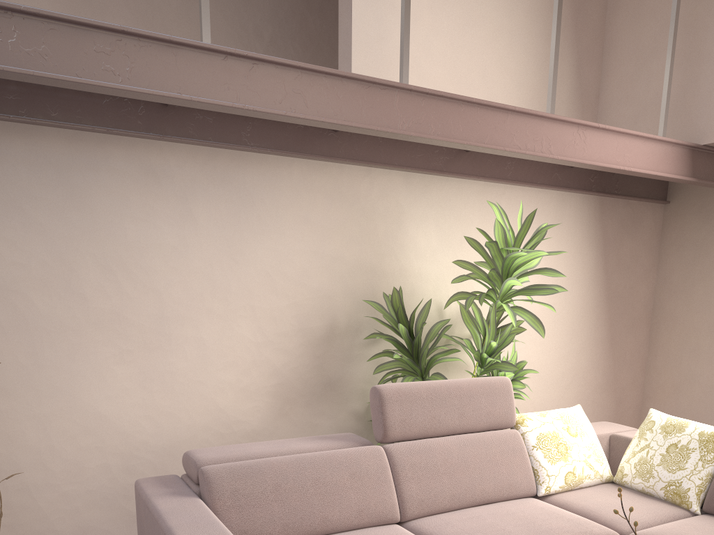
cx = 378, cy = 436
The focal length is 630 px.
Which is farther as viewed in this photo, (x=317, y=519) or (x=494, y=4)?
(x=494, y=4)

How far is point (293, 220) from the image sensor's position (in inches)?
132

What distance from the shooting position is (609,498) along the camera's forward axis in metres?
3.05

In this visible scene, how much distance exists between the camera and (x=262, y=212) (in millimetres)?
3273

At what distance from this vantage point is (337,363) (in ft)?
12.0

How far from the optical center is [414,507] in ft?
9.00

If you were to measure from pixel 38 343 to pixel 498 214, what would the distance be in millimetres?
2347

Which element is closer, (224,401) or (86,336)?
(86,336)

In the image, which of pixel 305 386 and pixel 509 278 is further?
pixel 305 386

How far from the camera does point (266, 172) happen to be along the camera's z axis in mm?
3243

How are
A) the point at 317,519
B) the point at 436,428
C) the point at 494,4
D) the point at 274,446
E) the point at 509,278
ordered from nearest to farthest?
the point at 317,519 < the point at 274,446 < the point at 436,428 < the point at 509,278 < the point at 494,4

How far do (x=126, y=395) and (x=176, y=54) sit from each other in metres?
1.53

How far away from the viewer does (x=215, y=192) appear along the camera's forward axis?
10.3ft

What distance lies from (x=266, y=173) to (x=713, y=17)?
2.74 meters

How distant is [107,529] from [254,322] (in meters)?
1.30

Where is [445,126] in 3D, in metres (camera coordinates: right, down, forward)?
(0.31, -1.43, 2.90)

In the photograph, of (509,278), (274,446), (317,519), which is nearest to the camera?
(317,519)

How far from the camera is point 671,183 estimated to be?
15.4ft

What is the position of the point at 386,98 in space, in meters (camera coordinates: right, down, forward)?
(0.04, -1.46, 2.74)

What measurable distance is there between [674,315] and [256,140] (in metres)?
3.31

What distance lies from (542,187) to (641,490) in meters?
2.13

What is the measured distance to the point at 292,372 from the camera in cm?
354

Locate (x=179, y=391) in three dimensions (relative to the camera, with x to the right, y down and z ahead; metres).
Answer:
(-1.02, -0.23, 3.25)
